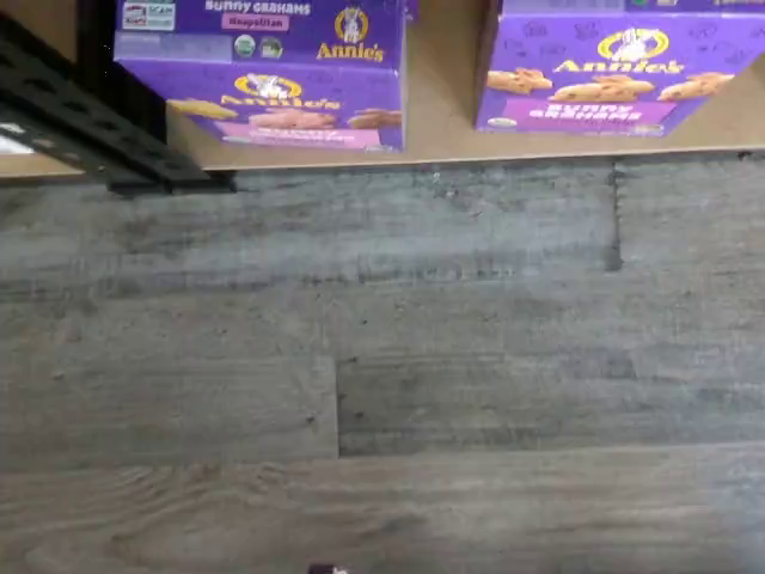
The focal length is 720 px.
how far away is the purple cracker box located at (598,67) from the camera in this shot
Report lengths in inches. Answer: 15.6 inches.
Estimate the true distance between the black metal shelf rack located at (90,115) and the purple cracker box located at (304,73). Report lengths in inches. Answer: 5.2 inches.
